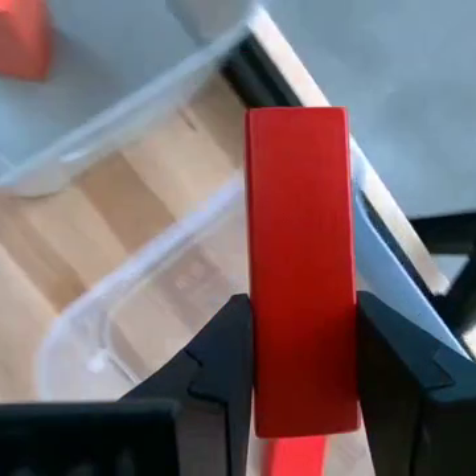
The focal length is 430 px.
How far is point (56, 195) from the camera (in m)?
0.213
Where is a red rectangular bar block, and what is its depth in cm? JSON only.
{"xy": [298, 265], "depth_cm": 9.6}
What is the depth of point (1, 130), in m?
0.207
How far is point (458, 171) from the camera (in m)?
1.286
